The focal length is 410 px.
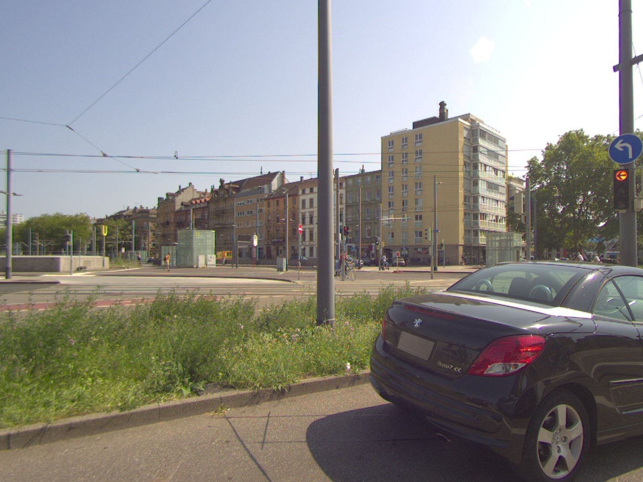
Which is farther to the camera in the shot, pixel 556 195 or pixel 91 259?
pixel 556 195

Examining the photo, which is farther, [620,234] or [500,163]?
[500,163]

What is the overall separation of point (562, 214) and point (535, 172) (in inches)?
359

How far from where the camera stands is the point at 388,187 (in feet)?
246

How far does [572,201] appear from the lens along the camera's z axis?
57.0 m

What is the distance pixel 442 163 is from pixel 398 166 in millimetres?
8936

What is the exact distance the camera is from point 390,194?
2920 inches

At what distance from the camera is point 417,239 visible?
229 feet

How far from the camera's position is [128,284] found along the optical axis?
1879 centimetres

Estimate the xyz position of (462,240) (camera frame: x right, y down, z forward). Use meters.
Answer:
(23.06, -0.09, 65.63)

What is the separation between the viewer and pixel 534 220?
195ft

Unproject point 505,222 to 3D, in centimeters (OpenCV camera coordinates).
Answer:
(2967, -290, 6447)

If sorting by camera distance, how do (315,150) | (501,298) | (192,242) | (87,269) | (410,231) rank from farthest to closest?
(410,231), (192,242), (87,269), (315,150), (501,298)

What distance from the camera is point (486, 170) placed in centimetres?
6961

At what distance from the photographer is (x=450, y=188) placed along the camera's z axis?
6536cm

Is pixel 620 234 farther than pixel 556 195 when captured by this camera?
No

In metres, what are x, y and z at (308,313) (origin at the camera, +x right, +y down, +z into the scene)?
(-0.22, 1.23, 7.28)

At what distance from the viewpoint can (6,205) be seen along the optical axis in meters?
24.5

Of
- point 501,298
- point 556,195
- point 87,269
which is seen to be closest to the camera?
point 501,298

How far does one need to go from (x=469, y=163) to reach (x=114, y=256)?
5595 cm

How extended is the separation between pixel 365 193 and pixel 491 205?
23107 millimetres

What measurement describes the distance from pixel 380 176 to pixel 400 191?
5024 mm

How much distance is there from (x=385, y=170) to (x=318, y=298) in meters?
70.9
